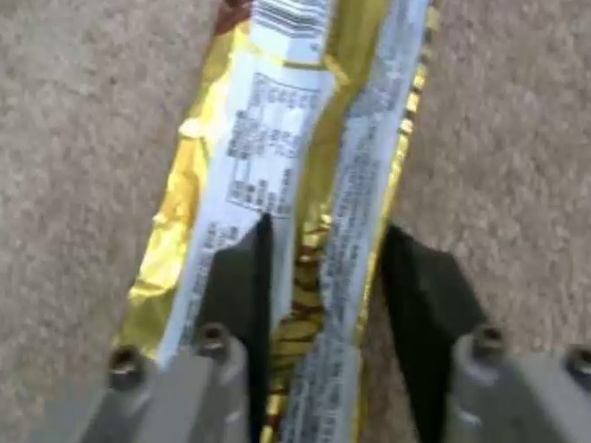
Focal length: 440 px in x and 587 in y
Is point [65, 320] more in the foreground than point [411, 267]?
No

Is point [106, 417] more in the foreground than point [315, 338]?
Yes

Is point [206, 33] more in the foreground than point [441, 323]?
No

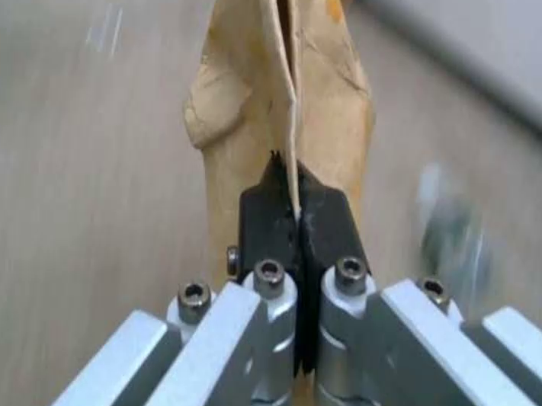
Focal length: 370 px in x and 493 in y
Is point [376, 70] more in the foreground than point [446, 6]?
Yes

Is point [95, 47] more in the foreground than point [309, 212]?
No

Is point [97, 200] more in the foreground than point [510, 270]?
Yes

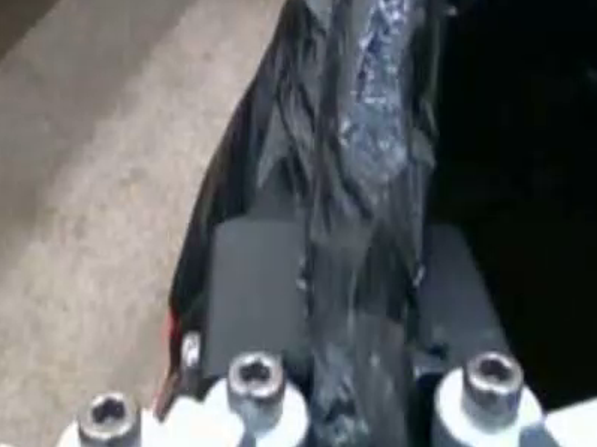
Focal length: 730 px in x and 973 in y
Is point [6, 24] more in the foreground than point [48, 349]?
No

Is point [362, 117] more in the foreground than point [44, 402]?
Yes

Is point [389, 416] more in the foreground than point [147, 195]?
Yes

